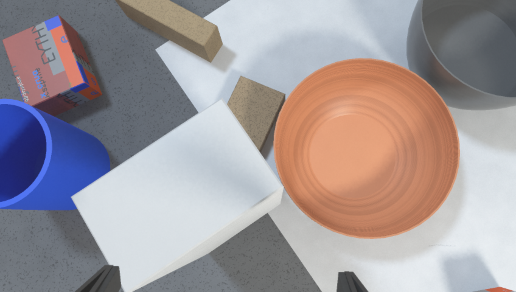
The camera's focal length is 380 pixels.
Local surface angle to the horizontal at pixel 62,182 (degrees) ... 90
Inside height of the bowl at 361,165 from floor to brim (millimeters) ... 53
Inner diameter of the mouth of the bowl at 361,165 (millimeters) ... 141
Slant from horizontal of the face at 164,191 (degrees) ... 0
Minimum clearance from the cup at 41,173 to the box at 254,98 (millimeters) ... 104
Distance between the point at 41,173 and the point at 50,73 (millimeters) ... 124
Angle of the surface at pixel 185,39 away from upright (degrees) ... 1
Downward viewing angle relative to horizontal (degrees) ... 79
